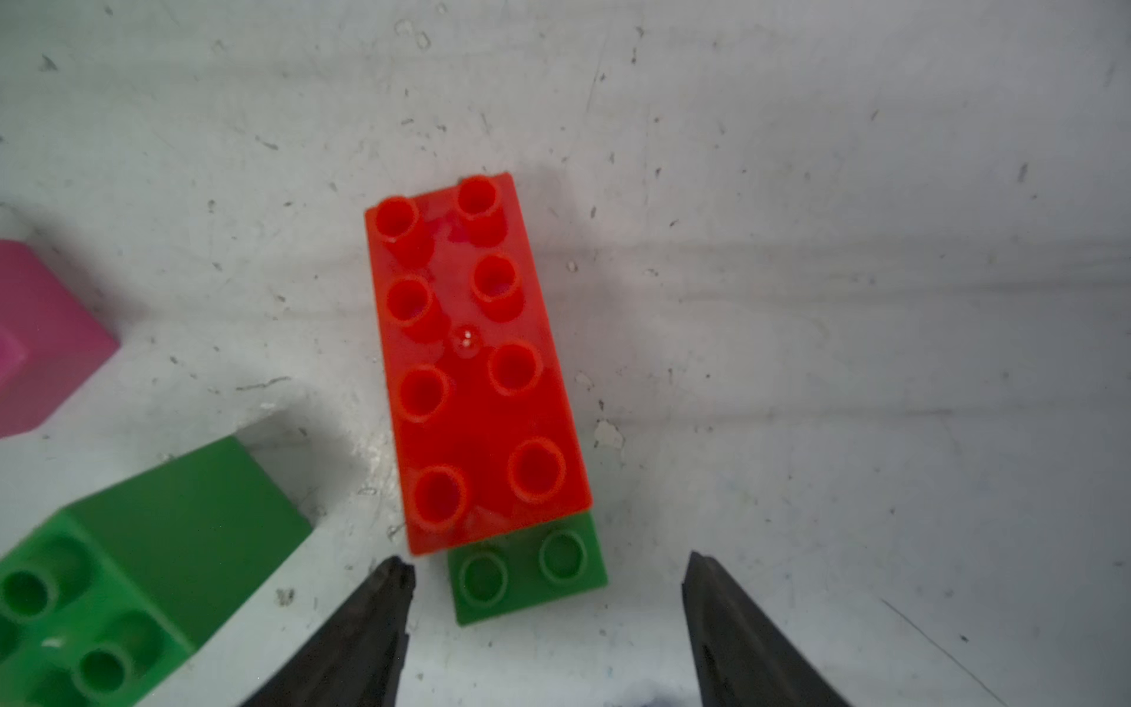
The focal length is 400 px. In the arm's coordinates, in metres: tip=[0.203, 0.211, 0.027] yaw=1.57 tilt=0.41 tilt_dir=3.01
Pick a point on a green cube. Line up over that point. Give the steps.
Green cube: pixel (529, 579)
Spot straight below the gripper: (551, 546)
Offset right in the picture ~ -0.006 m
Offset up in the picture ~ 0.009 m, after correcting for the viewing angle (in raw pixels, the point is below the landing spot)
Picture right, in the arm's axes = (cos(yaw), sin(yaw)) = (cos(1.57), sin(1.57)) = (0.001, 1.000)
Picture up, in the arm's axes = (-sin(yaw), cos(yaw)) = (-1.000, 0.001)
Move = offset right * picture right + offset up * picture up = -0.006 * (0.001, 1.000) + 0.009 * (-1.000, 0.001) = (-0.009, -0.006) m
New position = tip + move = (0.203, 0.211) + (-0.009, -0.006) = (0.194, 0.205) m
Distance to move = sqrt((-0.009)**2 + (-0.006)**2) = 0.011 m
Lined up before the move (within 0.02 m)? 0.011 < 0.02, so yes
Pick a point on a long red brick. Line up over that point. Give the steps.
Long red brick: pixel (477, 362)
Spot straight below the gripper: (551, 546)
Offset right in the picture ~ -0.016 m
Offset up in the picture ~ 0.050 m
Picture right, in the arm's axes = (cos(yaw), sin(yaw)) = (cos(1.57), sin(1.57)) = (0.001, 1.000)
Picture up, in the arm's axes = (-sin(yaw), cos(yaw)) = (-1.000, 0.001)
Move = offset right * picture right + offset up * picture up = -0.016 * (0.001, 1.000) + 0.050 * (-1.000, 0.001) = (-0.050, -0.016) m
New position = tip + move = (0.203, 0.211) + (-0.050, -0.016) = (0.153, 0.195) m
Distance to move = sqrt((-0.050)**2 + (-0.016)**2) = 0.052 m
Lined up before the move (within 0.02 m)? 0.052 >= 0.02, so no
